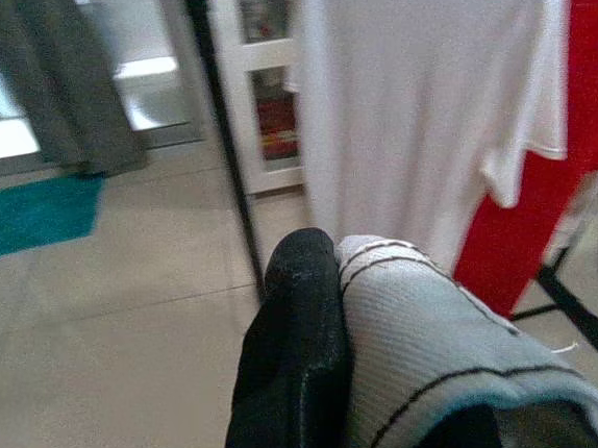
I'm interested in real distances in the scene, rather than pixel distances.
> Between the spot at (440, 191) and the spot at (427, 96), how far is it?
128 mm.
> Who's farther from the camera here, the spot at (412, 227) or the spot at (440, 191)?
The spot at (412, 227).
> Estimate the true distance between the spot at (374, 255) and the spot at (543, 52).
423 mm.
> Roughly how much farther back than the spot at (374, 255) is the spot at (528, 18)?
320 mm.
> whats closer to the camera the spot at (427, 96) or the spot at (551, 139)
The spot at (551, 139).
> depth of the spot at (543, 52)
396 mm.
